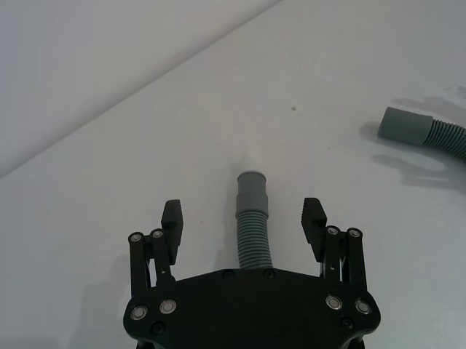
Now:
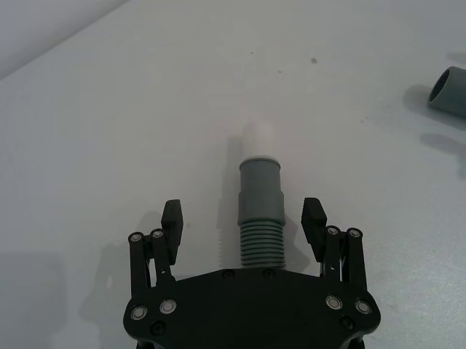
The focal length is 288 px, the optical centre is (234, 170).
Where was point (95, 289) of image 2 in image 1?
hidden
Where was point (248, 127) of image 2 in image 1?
[243, 155]
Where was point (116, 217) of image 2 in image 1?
[147, 218]
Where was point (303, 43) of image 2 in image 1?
[286, 97]
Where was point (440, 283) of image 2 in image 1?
[384, 258]
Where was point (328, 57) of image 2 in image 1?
[303, 105]
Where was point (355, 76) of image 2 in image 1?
[323, 117]
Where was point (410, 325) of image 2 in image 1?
hidden
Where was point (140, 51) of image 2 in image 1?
[168, 107]
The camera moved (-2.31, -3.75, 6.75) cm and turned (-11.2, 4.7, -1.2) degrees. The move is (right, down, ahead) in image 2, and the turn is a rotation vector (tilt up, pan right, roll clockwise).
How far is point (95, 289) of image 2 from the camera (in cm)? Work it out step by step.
Match in image 1: hidden, so can't triangulate
Depth ~ 16.0 cm
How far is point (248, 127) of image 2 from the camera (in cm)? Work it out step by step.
Match in image 1: (243, 155)
Lens distortion: small
Corrected for the turn = (243, 155) rotated by (11.2, -4.7, 1.2) degrees = (220, 97)
Shift in y = 97 - 127 = -30 px
Pixels from centre = 97 - 170 = -73 px
Depth = (focal length * move down - pixels from centre * move ahead) / shift = (288 * (-3.75) - (-73) * 6.75) / (-30) = (-1080 - (-492.75)) / (-30) = -587.25 / (-30) = 19.6 cm
